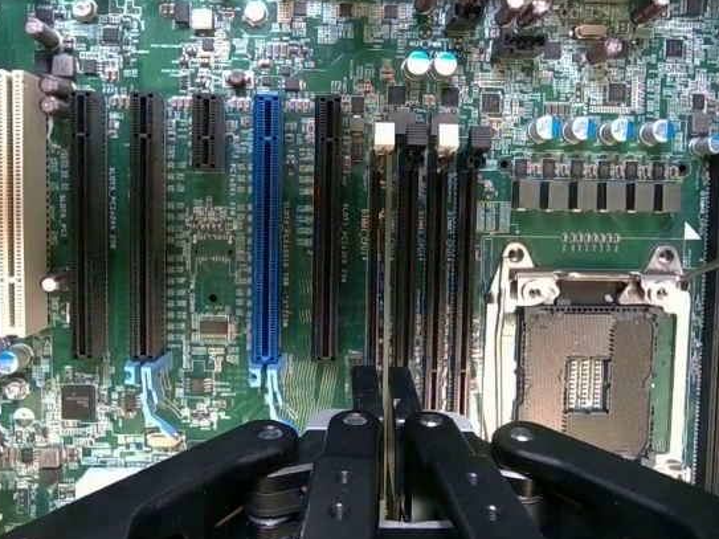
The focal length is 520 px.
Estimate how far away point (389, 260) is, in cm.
18.0
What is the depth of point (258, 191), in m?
0.175
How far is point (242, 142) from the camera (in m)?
0.182
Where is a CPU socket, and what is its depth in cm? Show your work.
Position in the image: (587, 375)
Opposite edges: (478, 356), (687, 362)
Apparent span = √((687 - 478)² + (362 - 356)²) = 209 px
Real span ≈ 7.9 cm
Depth = focal length · real span / apparent span = 520 · 7.9 / 209 = 19.7 cm
